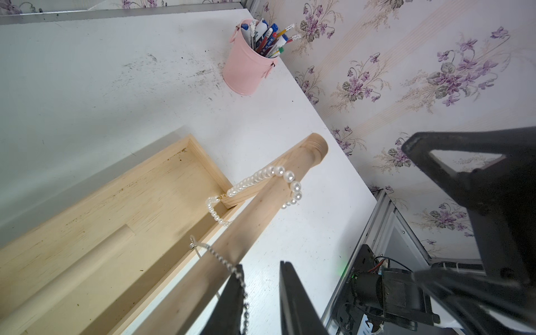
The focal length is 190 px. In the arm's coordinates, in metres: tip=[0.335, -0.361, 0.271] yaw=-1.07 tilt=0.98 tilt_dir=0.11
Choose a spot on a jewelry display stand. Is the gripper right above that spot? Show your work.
Jewelry display stand: pixel (84, 271)
Going straight down, the gripper lands at: (186, 258)
Error right in the picture ≈ -0.095 m
Error up in the picture ≈ -0.004 m
Picture right, in the arm's axes = (cos(yaw), sin(yaw)) = (cos(-1.07), sin(-1.07)) = (0.480, -0.877)
Picture up, in the arm's axes = (-sin(yaw), cos(yaw)) = (0.877, 0.480)
Move = error right × picture right + error up × picture up = -0.095 × (0.480, -0.877) + (-0.004) × (0.877, 0.480) = (-0.049, 0.081) m
Target = tip + move = (0.335, -0.361) + (-0.049, 0.081) = (0.286, -0.280) m
Length of the move = √((-0.049)² + 0.081²) = 0.095 m
Lined up (within 0.02 m)? 0.095 ≥ 0.02, so no
